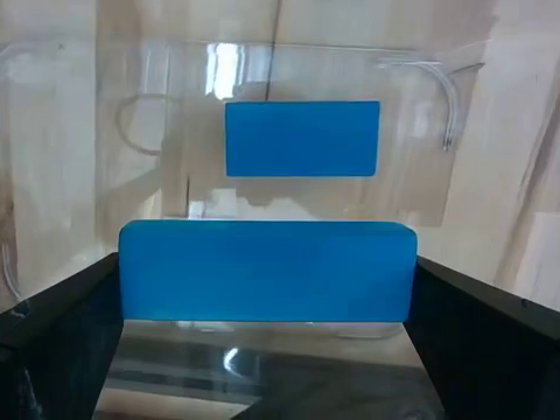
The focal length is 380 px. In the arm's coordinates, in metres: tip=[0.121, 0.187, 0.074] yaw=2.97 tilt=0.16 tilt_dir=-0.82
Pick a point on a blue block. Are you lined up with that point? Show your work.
Blue block: at (267, 271)
Going straight down, the gripper lands at: (271, 271)
Gap right in the picture ≈ -0.001 m
Gap up in the picture ≈ 0.006 m
Picture right, in the arm's axes = (cos(yaw), sin(yaw)) = (cos(2.97), sin(2.97)) = (-0.985, 0.171)
Picture up, in the arm's axes = (-sin(yaw), cos(yaw)) = (-0.171, -0.985)
Move = gap right · picture right + gap up · picture up = -0.001 · (-0.985, 0.171) + 0.006 · (-0.171, -0.985) = (0.000, -0.006) m
New position = tip + move = (0.121, 0.187) + (0.000, -0.006) = (0.121, 0.181) m
Distance to move = √(0.000² + (-0.006)²) = 0.006 m
Lined up (within 0.02 m)? 0.006 < 0.02, so yes
